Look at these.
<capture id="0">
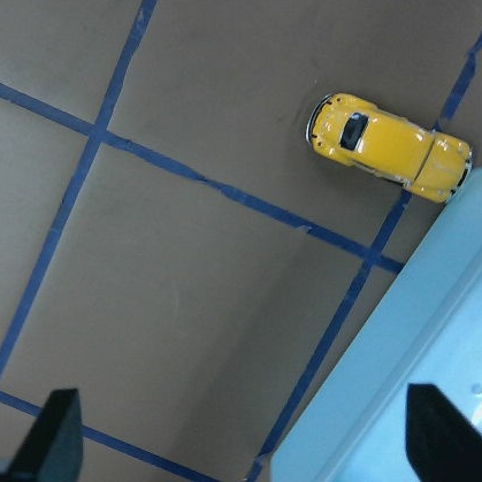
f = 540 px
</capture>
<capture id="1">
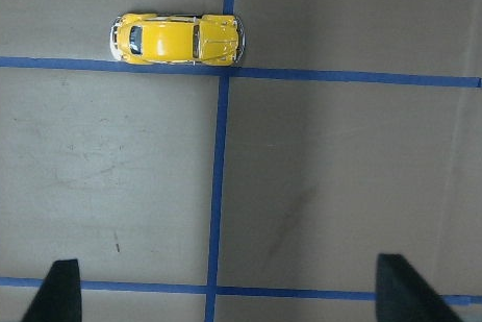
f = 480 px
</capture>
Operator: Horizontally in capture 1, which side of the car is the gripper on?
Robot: right
